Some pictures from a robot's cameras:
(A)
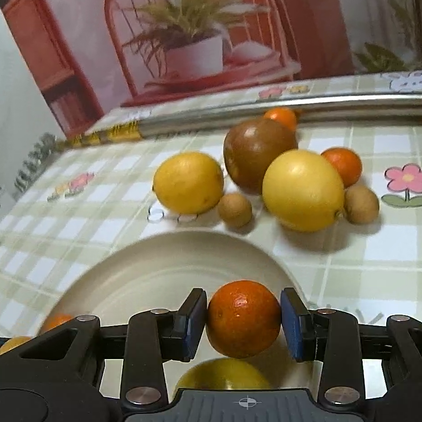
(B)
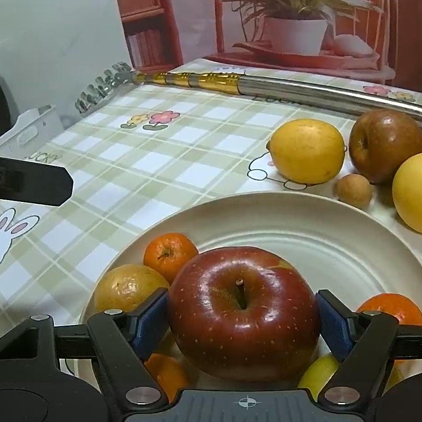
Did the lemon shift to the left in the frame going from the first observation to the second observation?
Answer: no
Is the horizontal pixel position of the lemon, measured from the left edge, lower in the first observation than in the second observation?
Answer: yes
